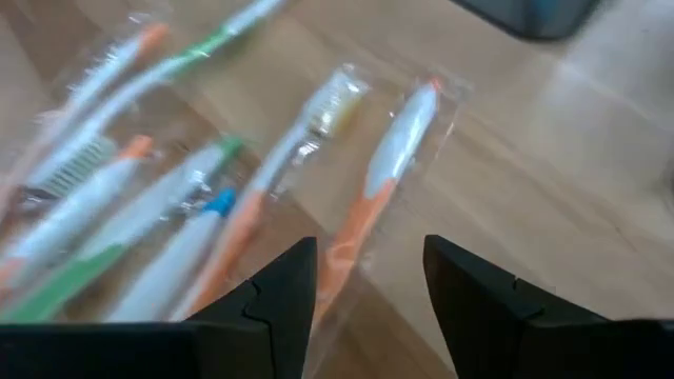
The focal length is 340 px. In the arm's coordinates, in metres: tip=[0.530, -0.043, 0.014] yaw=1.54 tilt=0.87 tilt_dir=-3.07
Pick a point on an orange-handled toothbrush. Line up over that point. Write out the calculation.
Orange-handled toothbrush: pixel (363, 212)
Spot straight below the gripper: (376, 261)
Offset right in the picture ≈ -0.005 m
Offset up in the picture ≈ 0.020 m
Picture right, in the arm's axes = (cos(yaw), sin(yaw)) = (cos(1.54), sin(1.54)) = (0.031, 1.000)
Picture up, in the arm's axes = (-sin(yaw), cos(yaw)) = (-1.000, 0.031)
Move = offset right × picture right + offset up × picture up = -0.005 × (0.031, 1.000) + 0.020 × (-1.000, 0.031) = (-0.020, -0.004) m
New position = tip + move = (0.530, -0.043) + (-0.020, -0.004) = (0.510, -0.047) m
Distance to move = √((-0.020)² + (-0.004)²) = 0.02040 m
Already lined up (within 0.02 m)? 0.02040 ≥ 0.02, so no
